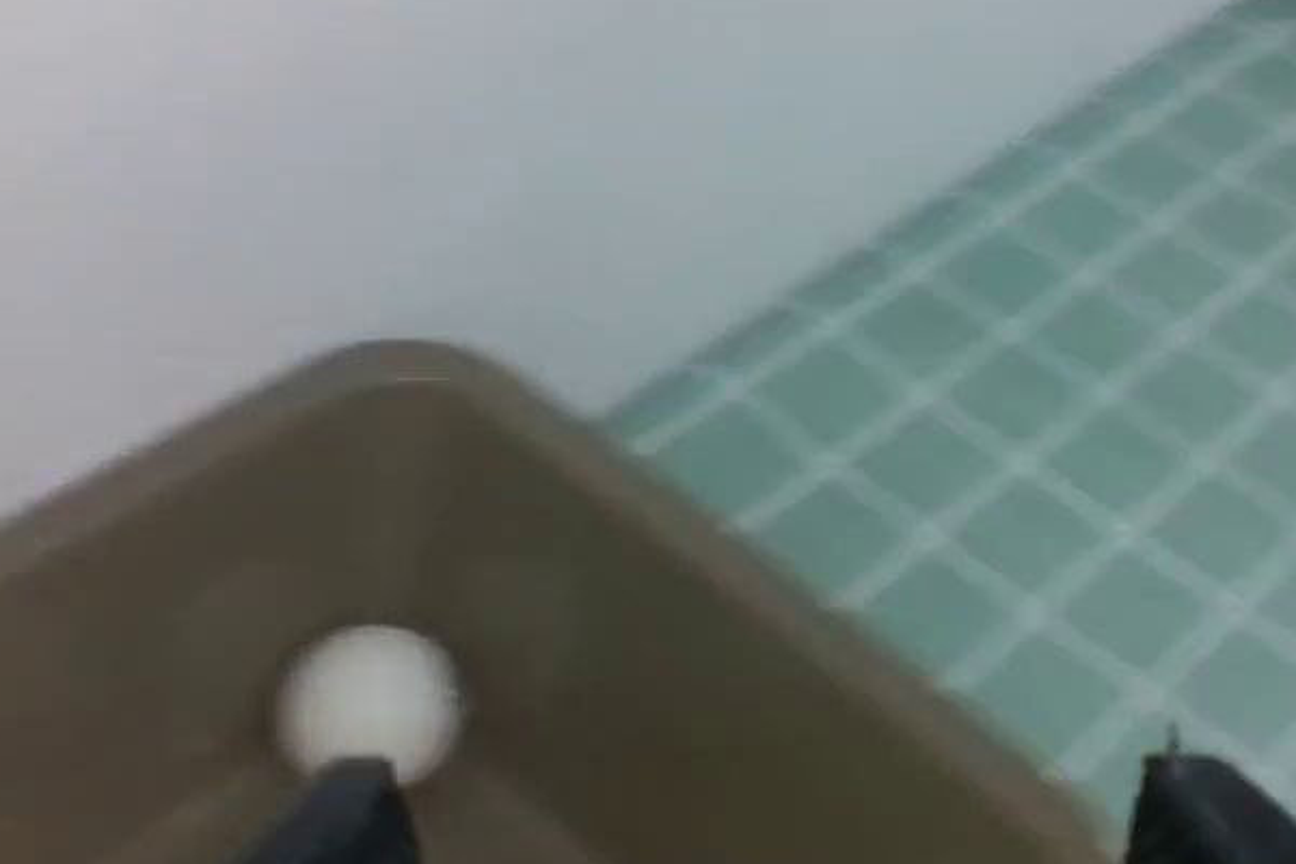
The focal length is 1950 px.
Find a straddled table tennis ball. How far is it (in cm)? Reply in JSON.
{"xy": [366, 703], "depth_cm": 45.6}
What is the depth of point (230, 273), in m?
0.416
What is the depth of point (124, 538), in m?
0.405
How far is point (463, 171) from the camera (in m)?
0.460
